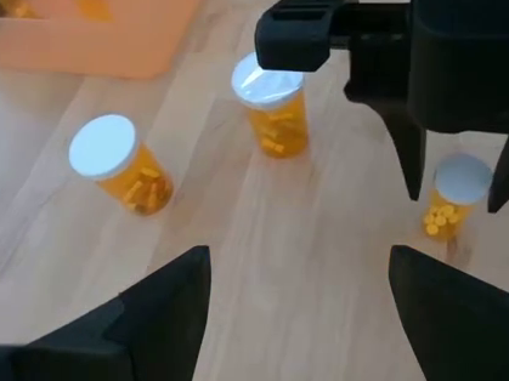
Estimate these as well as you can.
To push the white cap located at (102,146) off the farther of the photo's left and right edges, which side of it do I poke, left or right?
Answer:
Left
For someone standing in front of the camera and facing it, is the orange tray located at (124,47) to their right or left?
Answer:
Right
